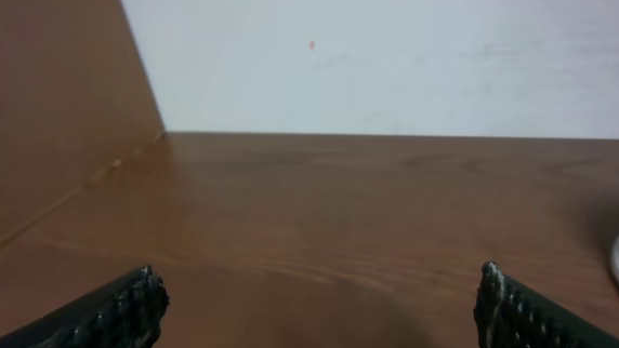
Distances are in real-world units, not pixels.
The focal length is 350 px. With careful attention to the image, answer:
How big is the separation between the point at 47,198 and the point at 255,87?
37.2cm

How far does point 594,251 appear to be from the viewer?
0.348 meters

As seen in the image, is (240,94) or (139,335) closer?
(139,335)

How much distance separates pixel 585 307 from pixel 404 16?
44.0cm

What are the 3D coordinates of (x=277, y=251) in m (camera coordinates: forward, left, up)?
(0.402, 0.036, -0.087)

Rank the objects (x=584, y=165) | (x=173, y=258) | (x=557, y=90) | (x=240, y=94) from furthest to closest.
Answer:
(x=240, y=94) > (x=557, y=90) > (x=584, y=165) > (x=173, y=258)

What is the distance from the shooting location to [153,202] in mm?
521

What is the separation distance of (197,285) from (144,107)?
0.461 meters

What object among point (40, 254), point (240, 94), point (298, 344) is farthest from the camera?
point (240, 94)

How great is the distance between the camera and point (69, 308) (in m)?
0.073

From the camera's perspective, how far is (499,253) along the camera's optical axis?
36.1 cm

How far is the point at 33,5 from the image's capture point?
1.653ft

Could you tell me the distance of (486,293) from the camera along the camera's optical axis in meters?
0.095

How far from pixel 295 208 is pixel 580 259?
0.320 m

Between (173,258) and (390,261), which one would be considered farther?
(173,258)

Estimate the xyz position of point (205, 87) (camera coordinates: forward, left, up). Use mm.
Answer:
(677, 199, 167)

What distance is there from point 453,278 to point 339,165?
260 mm

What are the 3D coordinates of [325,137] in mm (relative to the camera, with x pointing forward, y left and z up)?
(651, -30, 67)

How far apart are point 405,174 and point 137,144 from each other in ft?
1.668

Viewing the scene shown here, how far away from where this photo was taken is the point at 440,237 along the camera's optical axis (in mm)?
392

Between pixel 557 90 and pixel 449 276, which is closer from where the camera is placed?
pixel 449 276

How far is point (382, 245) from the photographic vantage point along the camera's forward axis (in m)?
0.392

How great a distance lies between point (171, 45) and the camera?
0.650 meters
